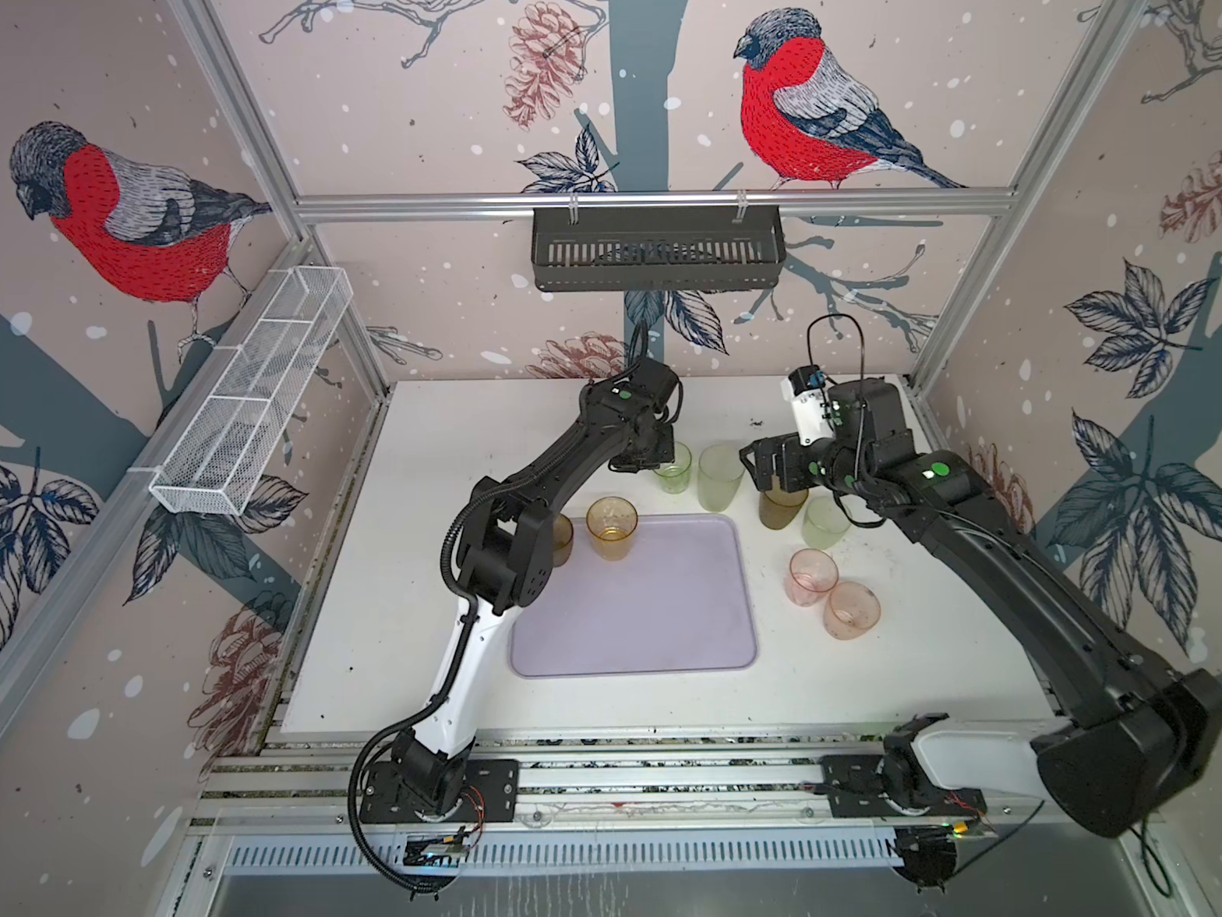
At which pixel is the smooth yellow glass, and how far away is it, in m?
(612, 520), 0.981 m
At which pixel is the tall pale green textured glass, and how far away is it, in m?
(718, 476), 0.931 m
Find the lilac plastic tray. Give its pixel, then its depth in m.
(641, 594), 0.917 m
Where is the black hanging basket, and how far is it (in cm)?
(699, 248), 107.7 cm
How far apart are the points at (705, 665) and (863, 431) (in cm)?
45.4
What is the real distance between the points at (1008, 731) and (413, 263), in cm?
109.1
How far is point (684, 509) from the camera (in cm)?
102.6
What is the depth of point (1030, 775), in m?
0.487
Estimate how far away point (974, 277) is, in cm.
103.9
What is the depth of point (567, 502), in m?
0.662
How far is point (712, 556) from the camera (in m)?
0.965
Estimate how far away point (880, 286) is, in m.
1.098
